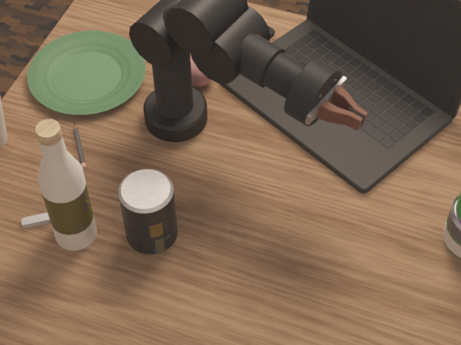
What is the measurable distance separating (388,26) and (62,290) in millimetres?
647

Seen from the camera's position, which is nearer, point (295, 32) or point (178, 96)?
point (178, 96)

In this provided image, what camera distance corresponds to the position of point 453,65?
4.220 feet

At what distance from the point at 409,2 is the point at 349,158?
0.254 metres

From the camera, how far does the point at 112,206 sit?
49.34 inches

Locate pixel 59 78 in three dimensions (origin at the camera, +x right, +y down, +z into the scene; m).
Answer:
(-0.284, -0.156, 1.410)

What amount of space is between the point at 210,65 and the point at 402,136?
35.4 cm

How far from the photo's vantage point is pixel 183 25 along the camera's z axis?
3.628ft

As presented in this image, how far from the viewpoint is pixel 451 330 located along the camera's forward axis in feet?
3.691

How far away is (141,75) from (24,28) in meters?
1.312

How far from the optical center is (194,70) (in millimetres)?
1362

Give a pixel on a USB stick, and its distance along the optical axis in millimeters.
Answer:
[35, 220], 1228 millimeters

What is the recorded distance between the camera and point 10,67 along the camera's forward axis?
2483 mm

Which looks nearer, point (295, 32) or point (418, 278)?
point (418, 278)

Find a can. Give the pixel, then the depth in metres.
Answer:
(148, 211), 1.116 metres

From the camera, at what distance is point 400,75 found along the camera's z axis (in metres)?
1.381

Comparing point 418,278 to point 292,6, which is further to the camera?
point 292,6

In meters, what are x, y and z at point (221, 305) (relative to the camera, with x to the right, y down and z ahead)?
(-0.012, 0.181, 1.150)

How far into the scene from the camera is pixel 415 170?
129.0 cm
